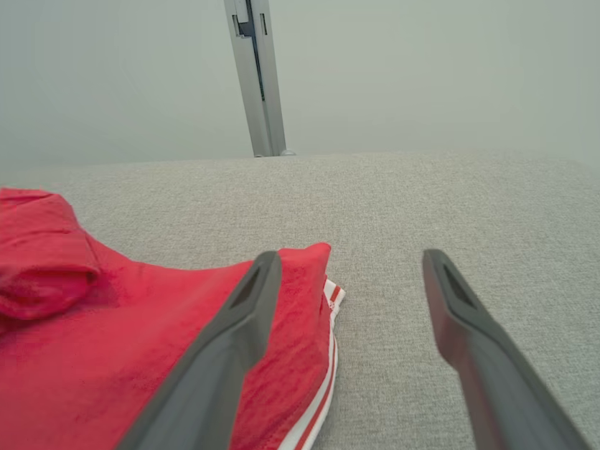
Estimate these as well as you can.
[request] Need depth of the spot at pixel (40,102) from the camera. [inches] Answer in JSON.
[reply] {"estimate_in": 30}
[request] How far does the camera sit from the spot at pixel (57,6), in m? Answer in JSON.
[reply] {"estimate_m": 0.66}
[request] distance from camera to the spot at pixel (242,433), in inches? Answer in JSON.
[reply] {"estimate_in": 5}
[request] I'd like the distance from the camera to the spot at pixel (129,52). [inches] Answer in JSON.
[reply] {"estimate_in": 27}
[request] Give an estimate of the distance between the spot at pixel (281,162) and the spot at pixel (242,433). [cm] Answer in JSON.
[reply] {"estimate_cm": 33}
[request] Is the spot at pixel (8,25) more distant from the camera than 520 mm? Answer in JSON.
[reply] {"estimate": true}
